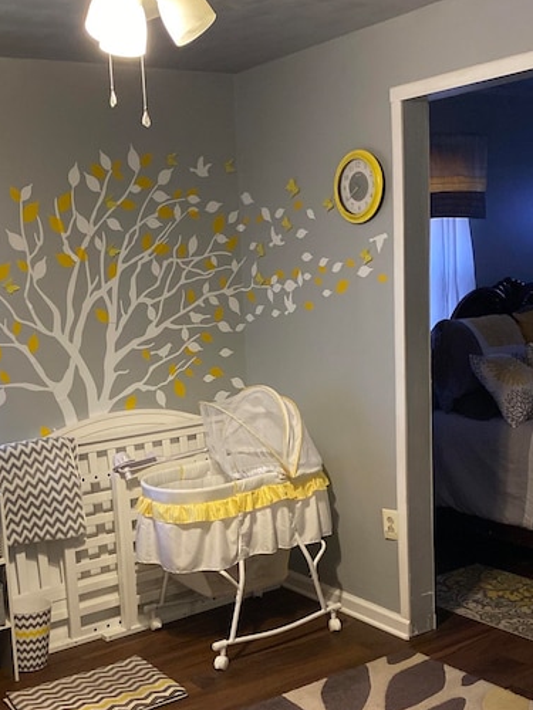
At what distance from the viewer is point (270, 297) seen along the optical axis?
4508 mm

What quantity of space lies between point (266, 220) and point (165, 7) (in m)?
2.28

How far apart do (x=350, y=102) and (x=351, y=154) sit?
0.20 m

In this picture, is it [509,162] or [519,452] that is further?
[509,162]

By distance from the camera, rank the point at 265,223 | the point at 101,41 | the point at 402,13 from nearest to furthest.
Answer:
the point at 101,41
the point at 402,13
the point at 265,223

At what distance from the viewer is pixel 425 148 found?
3851 mm

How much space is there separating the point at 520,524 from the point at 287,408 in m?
1.55

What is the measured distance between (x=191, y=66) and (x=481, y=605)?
266 centimetres

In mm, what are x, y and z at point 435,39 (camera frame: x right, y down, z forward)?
(590, -1108, 3620)

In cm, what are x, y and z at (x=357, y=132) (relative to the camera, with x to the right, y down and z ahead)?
(35, -87, 398)

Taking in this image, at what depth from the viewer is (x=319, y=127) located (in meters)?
4.16

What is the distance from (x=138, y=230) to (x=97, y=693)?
1.97 metres

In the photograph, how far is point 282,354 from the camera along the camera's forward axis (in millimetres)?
4501

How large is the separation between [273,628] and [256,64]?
2445 mm

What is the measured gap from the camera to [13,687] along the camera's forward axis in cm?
360

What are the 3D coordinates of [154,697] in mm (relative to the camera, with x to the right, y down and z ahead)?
(-406, 1248, 3451)

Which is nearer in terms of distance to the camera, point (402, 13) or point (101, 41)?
point (101, 41)

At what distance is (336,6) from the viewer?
3495 mm

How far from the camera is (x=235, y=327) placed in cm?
466

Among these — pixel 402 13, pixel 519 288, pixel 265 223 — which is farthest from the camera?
pixel 519 288

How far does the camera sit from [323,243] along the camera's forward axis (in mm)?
4200

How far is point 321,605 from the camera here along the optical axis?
4170 millimetres
